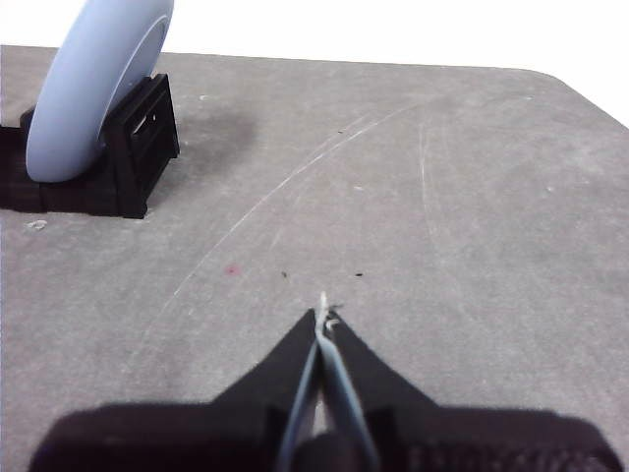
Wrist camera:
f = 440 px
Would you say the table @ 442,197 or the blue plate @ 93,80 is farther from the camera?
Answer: the table
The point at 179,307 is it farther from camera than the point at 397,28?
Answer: no
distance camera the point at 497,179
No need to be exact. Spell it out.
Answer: seventeen inches
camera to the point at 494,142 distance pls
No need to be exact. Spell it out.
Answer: twenty inches
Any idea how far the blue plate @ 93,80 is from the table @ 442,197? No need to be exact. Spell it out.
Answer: eleven inches
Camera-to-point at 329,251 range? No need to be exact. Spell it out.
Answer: thirteen inches
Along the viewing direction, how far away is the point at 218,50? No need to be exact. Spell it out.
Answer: twenty-eight inches
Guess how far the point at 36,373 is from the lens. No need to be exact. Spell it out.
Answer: nine inches
